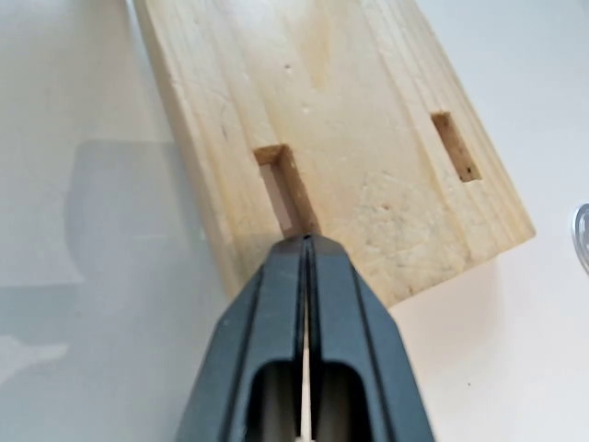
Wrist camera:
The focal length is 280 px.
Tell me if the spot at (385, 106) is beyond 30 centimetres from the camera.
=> no
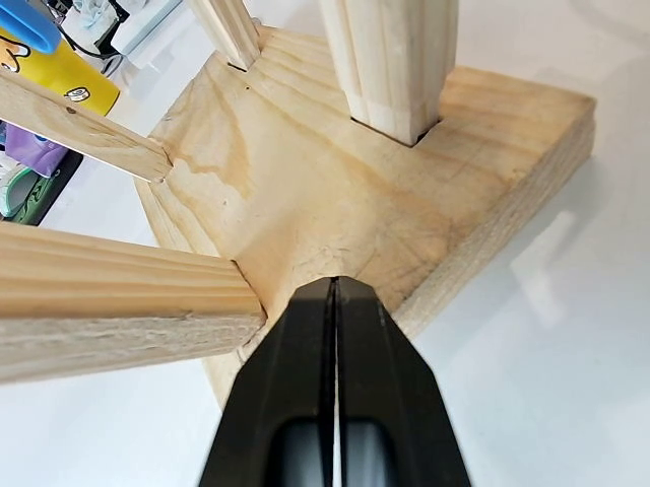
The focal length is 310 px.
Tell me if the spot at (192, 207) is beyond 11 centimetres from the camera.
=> yes
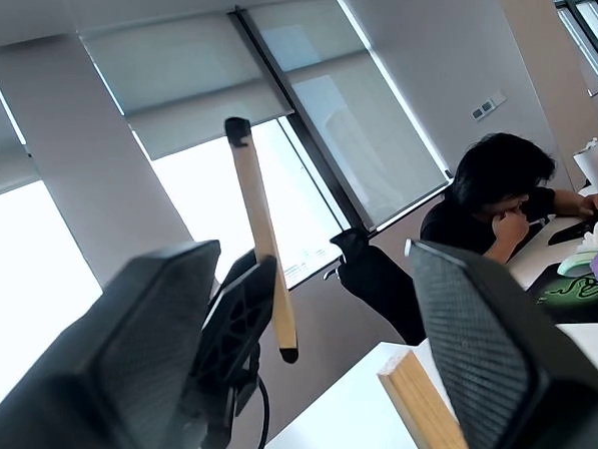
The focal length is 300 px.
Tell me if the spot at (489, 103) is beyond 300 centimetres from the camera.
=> no
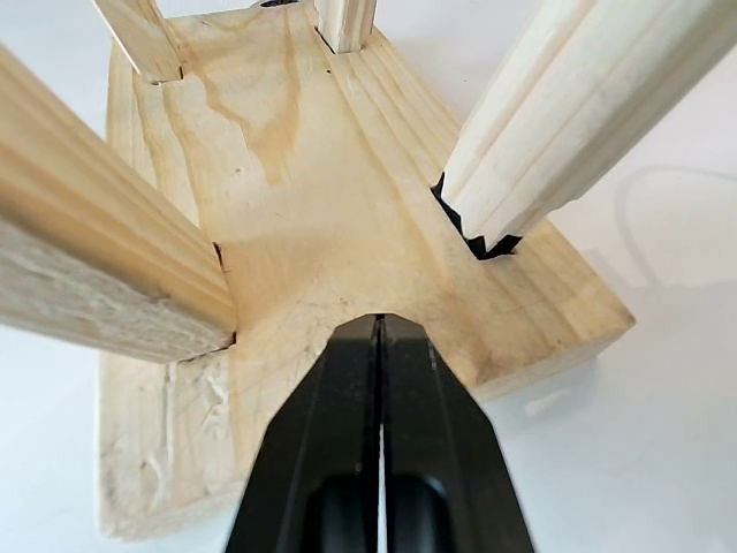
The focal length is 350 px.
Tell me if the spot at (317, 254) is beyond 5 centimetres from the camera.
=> yes
